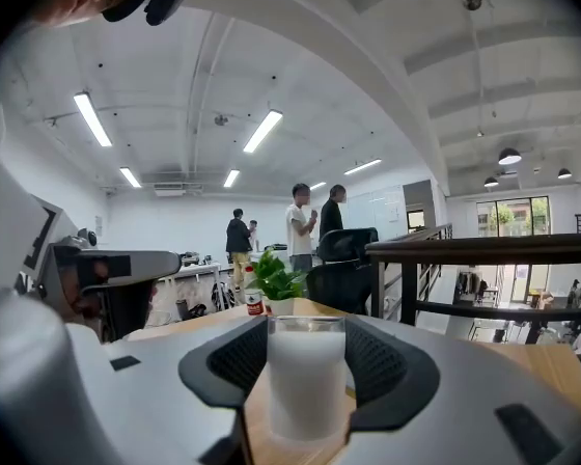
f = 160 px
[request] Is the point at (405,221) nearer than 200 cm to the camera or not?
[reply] no
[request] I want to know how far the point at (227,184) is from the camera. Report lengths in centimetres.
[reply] ~450.2 cm
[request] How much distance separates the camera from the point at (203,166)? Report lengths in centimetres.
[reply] ~464.5 cm
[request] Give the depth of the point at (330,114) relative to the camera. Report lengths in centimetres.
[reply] ~305.9 cm
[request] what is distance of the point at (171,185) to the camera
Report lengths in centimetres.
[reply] ~452.5 cm
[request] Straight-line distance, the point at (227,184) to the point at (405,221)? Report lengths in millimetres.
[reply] ~5597 mm
